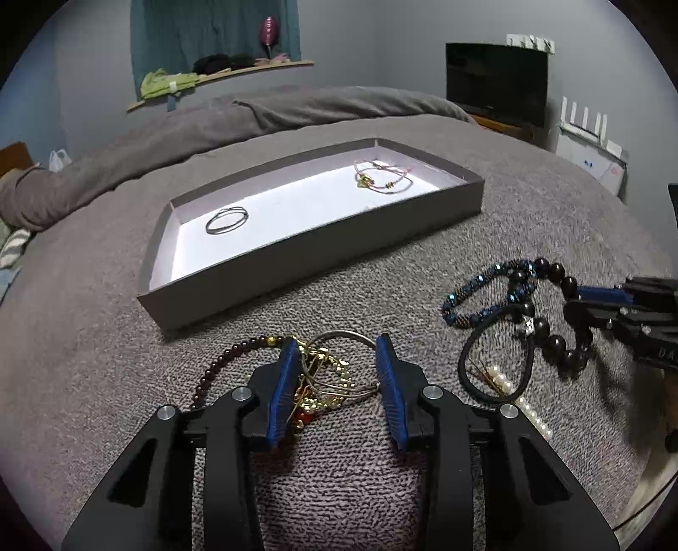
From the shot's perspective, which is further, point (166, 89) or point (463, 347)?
point (166, 89)

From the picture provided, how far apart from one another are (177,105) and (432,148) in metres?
2.129

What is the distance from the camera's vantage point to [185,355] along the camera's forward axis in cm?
13.6

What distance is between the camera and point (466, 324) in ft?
0.436

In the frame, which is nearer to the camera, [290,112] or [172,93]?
[290,112]

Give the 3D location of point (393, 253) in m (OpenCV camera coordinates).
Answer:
(0.039, -0.020, 0.187)

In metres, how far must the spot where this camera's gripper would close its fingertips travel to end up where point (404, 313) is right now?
0.044

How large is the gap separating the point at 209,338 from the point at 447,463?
148 millimetres

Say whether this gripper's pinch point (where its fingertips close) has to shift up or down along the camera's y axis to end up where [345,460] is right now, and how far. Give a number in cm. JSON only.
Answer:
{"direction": "down", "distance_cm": 3.8}

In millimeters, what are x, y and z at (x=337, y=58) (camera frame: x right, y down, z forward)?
(-19, -2001, 1731)

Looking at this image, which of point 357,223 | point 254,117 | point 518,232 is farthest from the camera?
point 254,117

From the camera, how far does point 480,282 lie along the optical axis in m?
0.154

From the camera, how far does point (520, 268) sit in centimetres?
14.5

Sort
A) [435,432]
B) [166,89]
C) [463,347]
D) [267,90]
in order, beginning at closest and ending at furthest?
[435,432] → [463,347] → [267,90] → [166,89]

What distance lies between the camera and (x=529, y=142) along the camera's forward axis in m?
1.038

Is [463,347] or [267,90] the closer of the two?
[463,347]

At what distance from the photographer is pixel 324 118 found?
0.640 m

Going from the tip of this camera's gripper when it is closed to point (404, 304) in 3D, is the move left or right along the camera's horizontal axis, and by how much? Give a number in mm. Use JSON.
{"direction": "right", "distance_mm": 39}

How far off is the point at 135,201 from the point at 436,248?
0.522 metres

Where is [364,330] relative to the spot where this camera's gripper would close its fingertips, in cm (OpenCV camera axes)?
(1.4, -0.7, 1.1)

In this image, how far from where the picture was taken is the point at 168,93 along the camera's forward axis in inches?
50.91

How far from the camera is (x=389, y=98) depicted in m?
0.677

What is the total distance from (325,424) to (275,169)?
11.33 inches

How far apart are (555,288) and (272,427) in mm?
196

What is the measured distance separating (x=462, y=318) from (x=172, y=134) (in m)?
0.790

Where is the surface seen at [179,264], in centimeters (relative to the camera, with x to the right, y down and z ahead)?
(-14.8, -1.5, 20.9)

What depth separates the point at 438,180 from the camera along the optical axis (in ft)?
0.855
